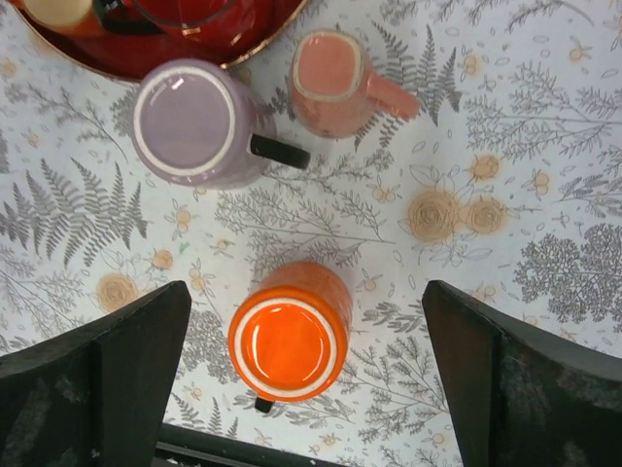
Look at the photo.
Prompt: Dragging the lilac mug at <205, 145> to the left in the image: away from the centre or toward the centre?
Response: away from the centre

Prompt: A gripper sweeps horizontally across the image from the right edge to the left edge. Which does it pass first, the pink mug at <339, 91> or the lilac mug at <205, 145>?
Response: the pink mug

